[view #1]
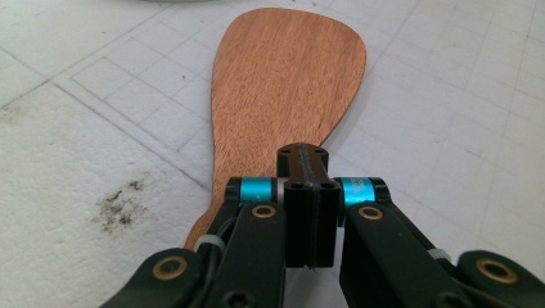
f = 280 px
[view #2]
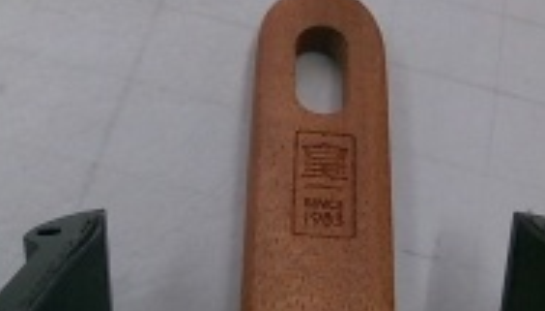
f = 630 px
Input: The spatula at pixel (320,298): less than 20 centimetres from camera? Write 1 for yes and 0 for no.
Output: 1
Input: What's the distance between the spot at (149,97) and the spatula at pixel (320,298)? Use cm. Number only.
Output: 5.2
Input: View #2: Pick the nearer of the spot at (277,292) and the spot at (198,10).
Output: spot at (277,292)
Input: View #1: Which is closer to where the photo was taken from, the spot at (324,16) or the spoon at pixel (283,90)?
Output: spoon at pixel (283,90)
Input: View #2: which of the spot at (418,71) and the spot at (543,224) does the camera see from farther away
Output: spot at (418,71)
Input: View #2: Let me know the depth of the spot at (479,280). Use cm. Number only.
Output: 11.2
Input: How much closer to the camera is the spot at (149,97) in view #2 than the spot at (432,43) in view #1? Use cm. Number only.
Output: 4.7
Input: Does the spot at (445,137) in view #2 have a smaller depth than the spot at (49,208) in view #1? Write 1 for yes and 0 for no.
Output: 0
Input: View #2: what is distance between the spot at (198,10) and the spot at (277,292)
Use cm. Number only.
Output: 6.4
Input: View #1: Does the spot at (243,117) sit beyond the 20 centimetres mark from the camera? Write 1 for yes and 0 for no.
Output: 0
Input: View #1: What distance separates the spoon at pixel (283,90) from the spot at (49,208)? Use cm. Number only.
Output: 9.9
